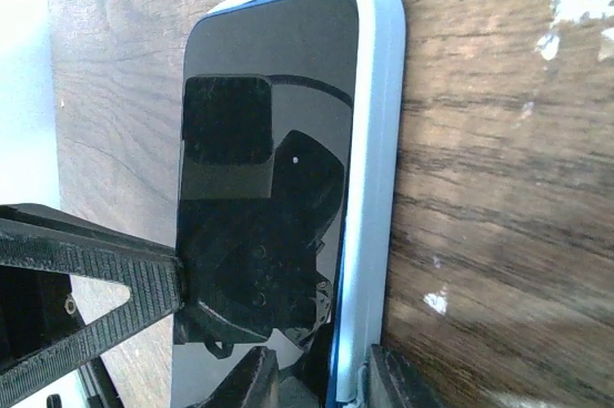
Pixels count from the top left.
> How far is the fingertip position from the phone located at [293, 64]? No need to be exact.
I'd put it at 7 centimeters.
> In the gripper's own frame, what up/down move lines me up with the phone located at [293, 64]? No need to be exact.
You'd move 6 centimeters up.
